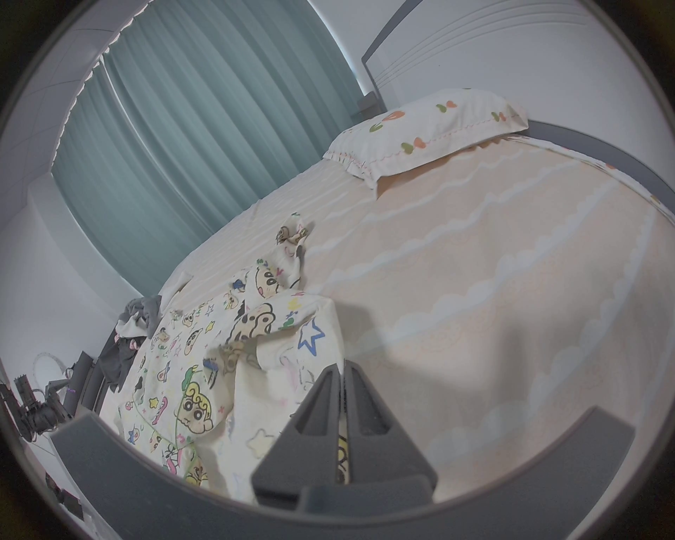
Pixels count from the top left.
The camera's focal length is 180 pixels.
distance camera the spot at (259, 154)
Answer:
116.1 cm
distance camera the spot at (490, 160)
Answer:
20.7 cm
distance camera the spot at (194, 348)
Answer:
22.8 cm
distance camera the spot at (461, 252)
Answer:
13.7 cm
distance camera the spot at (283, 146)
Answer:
115.8 cm
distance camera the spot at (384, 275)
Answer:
16.2 cm
